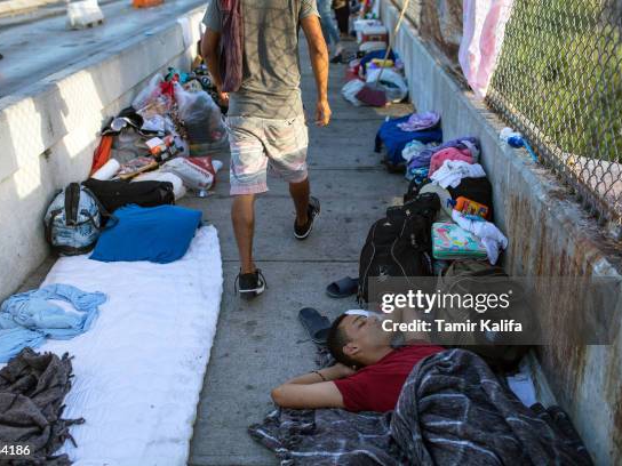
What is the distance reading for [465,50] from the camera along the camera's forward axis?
199 inches

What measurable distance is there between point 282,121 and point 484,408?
2.22m

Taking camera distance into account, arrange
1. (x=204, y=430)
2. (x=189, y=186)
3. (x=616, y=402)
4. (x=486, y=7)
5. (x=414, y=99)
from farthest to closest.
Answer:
(x=414, y=99), (x=189, y=186), (x=486, y=7), (x=204, y=430), (x=616, y=402)

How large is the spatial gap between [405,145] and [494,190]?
2036 millimetres

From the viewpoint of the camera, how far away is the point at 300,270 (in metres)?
4.54

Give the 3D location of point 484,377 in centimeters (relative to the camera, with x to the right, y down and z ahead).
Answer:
(72, 60, 281)

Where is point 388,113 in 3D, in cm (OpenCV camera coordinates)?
(97, -150, 853)

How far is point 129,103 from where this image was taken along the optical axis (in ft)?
22.6

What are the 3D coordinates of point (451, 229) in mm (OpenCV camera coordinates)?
(856, -24, 4160)

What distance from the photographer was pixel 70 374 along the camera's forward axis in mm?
3394

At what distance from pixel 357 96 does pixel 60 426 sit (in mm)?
6673

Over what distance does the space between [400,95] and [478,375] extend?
662 cm

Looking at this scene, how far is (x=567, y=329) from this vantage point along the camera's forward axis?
9.57ft

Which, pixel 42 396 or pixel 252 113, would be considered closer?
pixel 42 396

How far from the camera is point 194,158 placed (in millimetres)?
6386

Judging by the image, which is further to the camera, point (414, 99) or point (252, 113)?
point (414, 99)

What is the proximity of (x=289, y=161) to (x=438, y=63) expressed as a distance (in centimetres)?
324

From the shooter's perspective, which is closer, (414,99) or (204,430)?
(204,430)

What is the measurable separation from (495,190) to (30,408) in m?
2.99

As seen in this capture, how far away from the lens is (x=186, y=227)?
4817mm

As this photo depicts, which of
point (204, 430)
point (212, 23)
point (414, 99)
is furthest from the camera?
point (414, 99)

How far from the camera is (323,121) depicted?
428 centimetres

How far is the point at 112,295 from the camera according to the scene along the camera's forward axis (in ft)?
13.7
